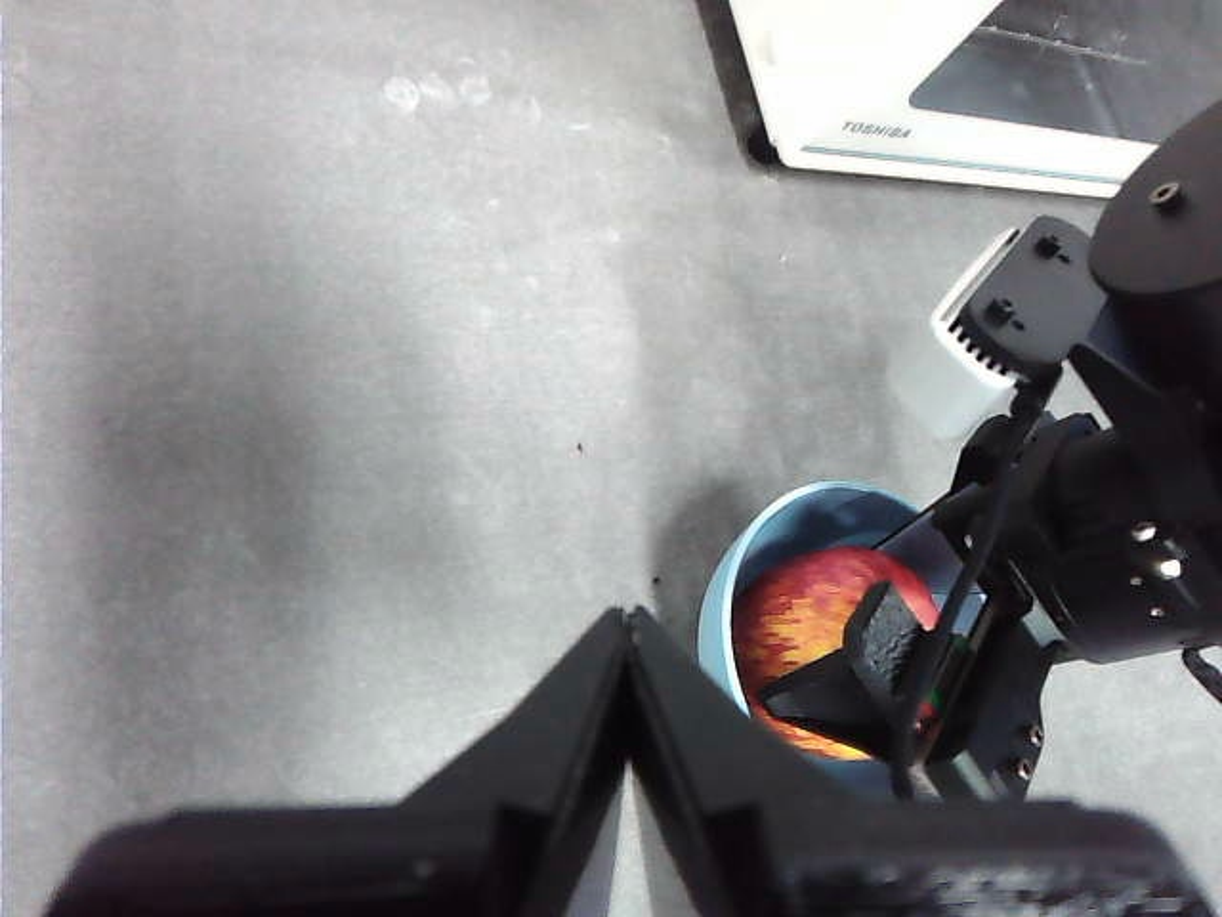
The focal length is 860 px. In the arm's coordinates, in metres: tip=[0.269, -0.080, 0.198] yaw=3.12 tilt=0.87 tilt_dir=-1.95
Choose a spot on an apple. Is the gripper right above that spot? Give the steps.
Apple: at (820, 614)
Spot straight below the gripper: (408, 782)
Gap right in the picture ~ 0.120 m
Gap up in the picture ~ 0.052 m
Picture right, in the arm's axes = (cos(yaw), sin(yaw)) = (cos(3.12), sin(3.12)) = (-1.000, 0.022)
Picture up, in the arm's axes = (-sin(yaw), cos(yaw)) = (-0.022, -1.000)
Move = gap right * picture right + gap up * picture up = 0.120 * (-1.000, 0.022) + 0.052 * (-0.022, -1.000) = (-0.121, -0.049) m
Target = tip + move = (0.269, -0.080) + (-0.121, -0.049) = (0.148, -0.129) m
Distance to move = sqrt((-0.121)**2 + (-0.049)**2) = 0.131 m
Lined up (within 0.02 m)? 0.131 >= 0.02, so no
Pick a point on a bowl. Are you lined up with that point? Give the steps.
Bowl: at (766, 554)
Spot straight below the gripper: (408, 782)
Gap right in the picture ~ 0.118 m
Gap up in the picture ~ 0.081 m
Picture right, in the arm's axes = (cos(yaw), sin(yaw)) = (cos(3.12), sin(3.12)) = (-1.000, 0.022)
Picture up, in the arm's axes = (-sin(yaw), cos(yaw)) = (-0.022, -1.000)
Move = gap right * picture right + gap up * picture up = 0.118 * (-1.000, 0.022) + 0.081 * (-0.022, -1.000) = (-0.120, -0.078) m
Target = tip + move = (0.269, -0.080) + (-0.120, -0.078) = (0.149, -0.158) m
Distance to move = sqrt((-0.120)**2 + (-0.078)**2) = 0.143 m
Lined up (within 0.02 m)? 0.143 >= 0.02, so no
